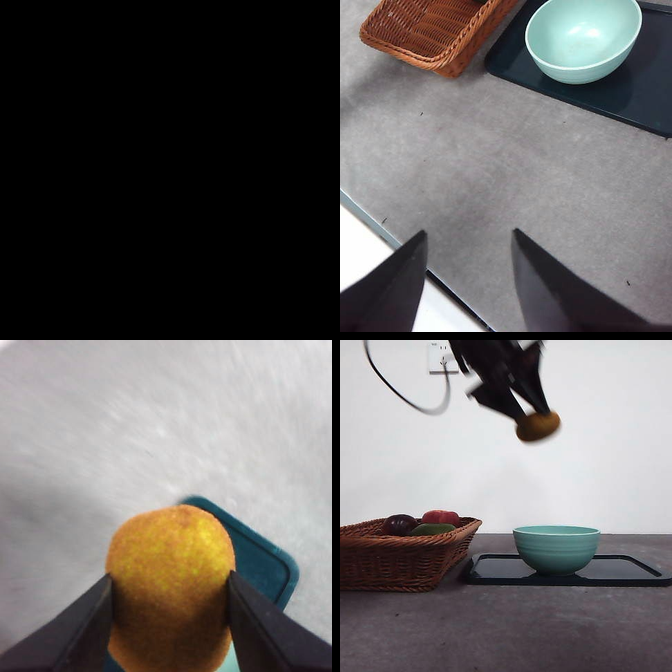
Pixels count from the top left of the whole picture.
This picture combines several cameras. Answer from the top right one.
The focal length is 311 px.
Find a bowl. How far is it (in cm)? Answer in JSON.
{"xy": [583, 38], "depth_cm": 39.2}
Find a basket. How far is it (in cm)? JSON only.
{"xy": [435, 31], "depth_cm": 50.0}
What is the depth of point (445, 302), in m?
0.326
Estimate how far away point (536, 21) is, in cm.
37.0
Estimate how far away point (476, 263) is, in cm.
33.0
